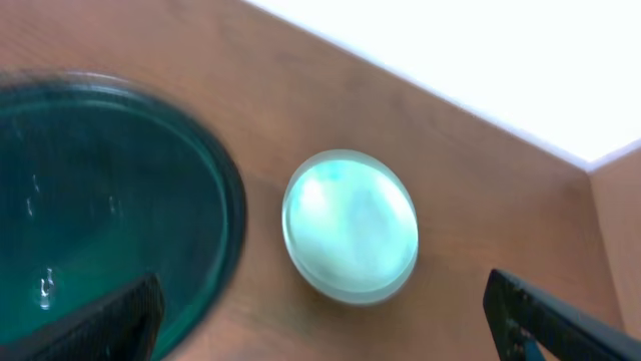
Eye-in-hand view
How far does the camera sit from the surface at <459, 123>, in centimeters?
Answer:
62.5 cm
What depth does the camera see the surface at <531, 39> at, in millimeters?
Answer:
508 mm
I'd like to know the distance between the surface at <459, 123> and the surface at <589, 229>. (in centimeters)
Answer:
30.9 cm
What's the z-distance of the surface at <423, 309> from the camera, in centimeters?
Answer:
41.8 cm
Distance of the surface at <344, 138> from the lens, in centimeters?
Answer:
51.4 cm
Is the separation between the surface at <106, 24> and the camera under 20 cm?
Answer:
no
